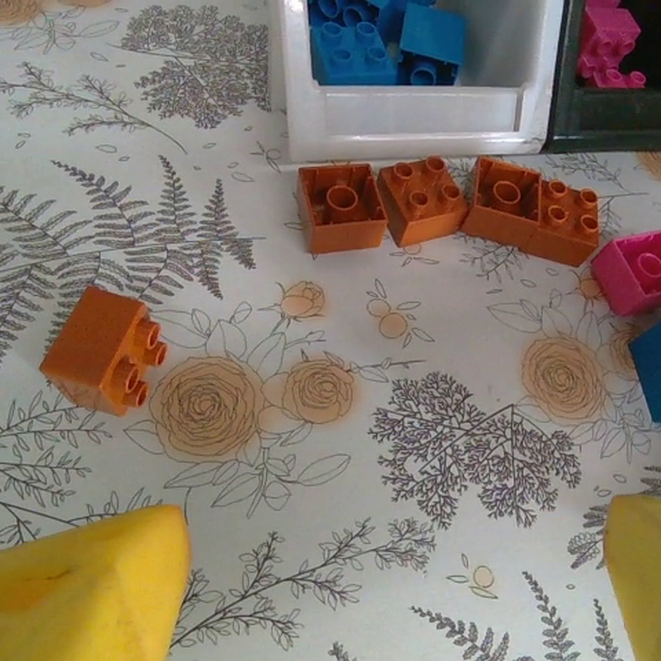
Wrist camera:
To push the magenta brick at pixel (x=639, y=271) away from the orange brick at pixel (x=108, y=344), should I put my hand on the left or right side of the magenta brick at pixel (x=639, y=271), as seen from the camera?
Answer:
left
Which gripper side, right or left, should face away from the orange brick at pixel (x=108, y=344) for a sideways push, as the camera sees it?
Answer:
right
